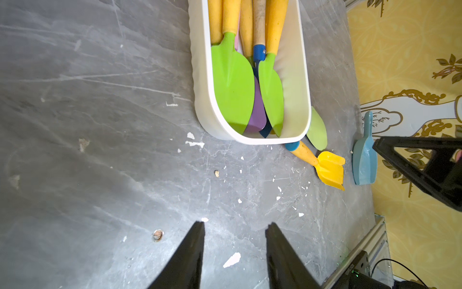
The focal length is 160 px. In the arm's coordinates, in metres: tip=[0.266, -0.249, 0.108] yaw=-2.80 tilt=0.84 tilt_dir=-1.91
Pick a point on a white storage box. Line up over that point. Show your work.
White storage box: pixel (291, 59)
Going straight down, the gripper lands at: (178, 201)
Gap right in the image ≈ 0.151 m
Gap up in the image ≈ 0.188 m
Image right, in the arm's axes = (cos(yaw), sin(yaw)) = (cos(-2.80), sin(-2.80)) = (-0.942, -0.335)
Image up, in the arm's axes = (-sin(yaw), cos(yaw)) = (0.335, -0.942)
Move = gap right × image right + gap up × image up = 0.151 × (-0.942, -0.335) + 0.188 × (0.335, -0.942) = (-0.079, -0.228) m
Target = tip + move = (0.266, -0.249) + (-0.079, -0.228) = (0.187, -0.477) m
Length of the move = √((-0.079)² + (-0.228)²) = 0.241 m
Lined up already (within 0.02 m)? 0.241 ≥ 0.02, so no
